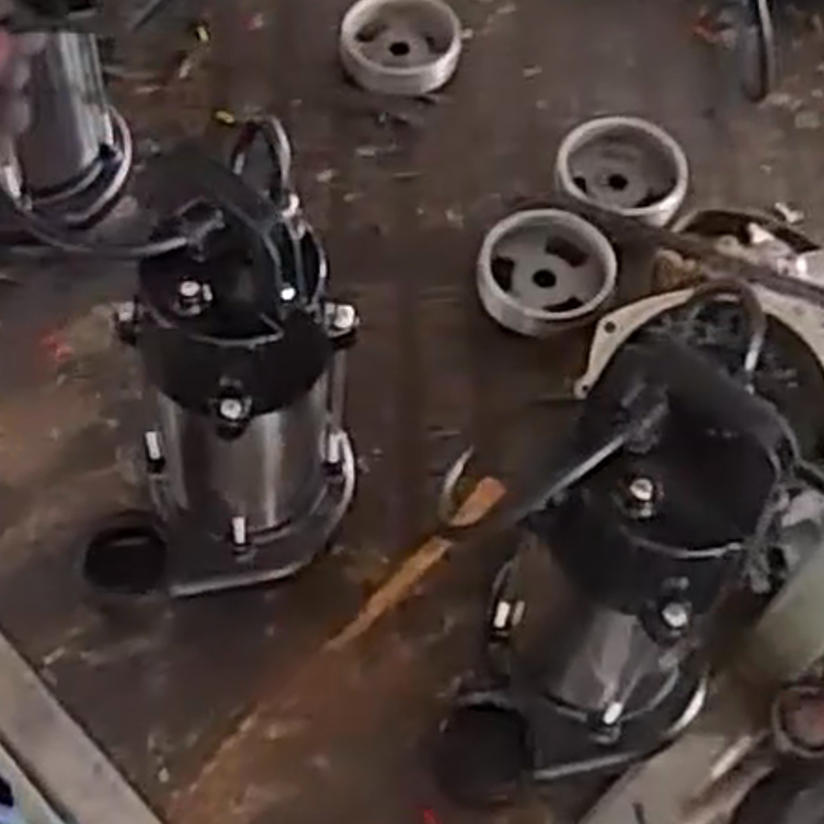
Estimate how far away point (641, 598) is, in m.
0.575
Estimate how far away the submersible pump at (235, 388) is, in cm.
67.4
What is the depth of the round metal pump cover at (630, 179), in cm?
95.1
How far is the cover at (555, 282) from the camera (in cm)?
91.0
